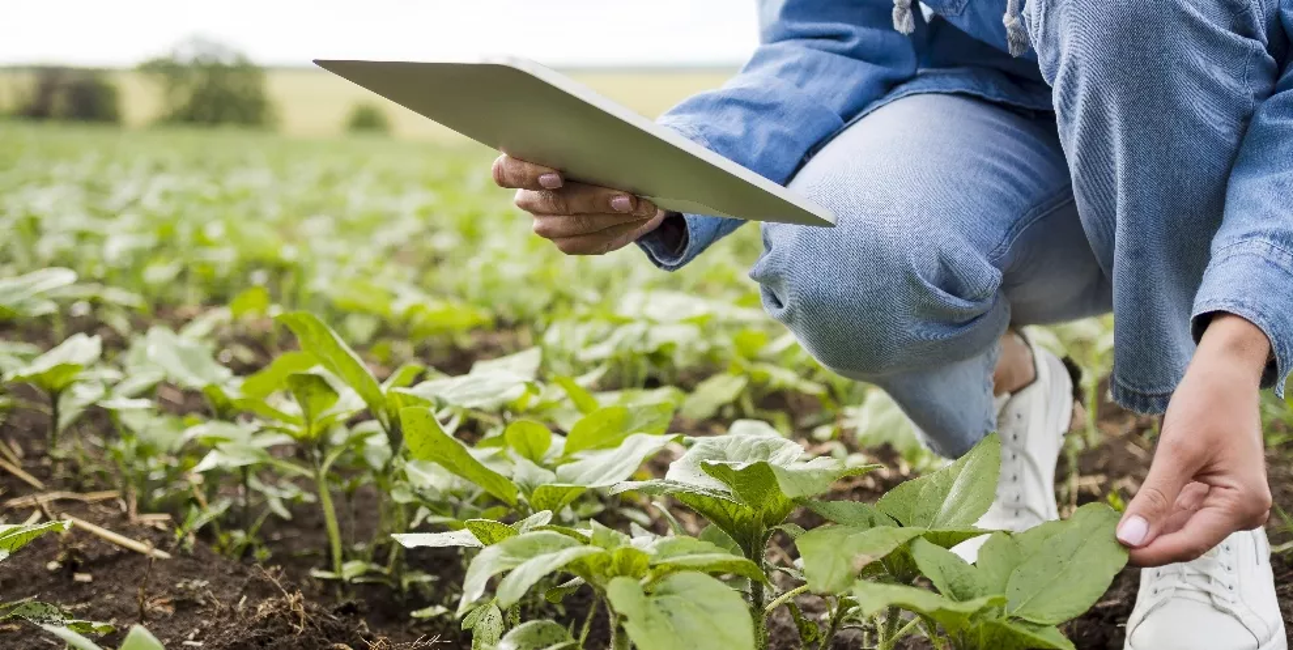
The white sneaker at <1028, 450> lies at roughly 1086 millimeters from the camera.
A string stretched from the tablet computer at <578, 136> to the blue jeans at <934, 254> would measure 224 millimeters.
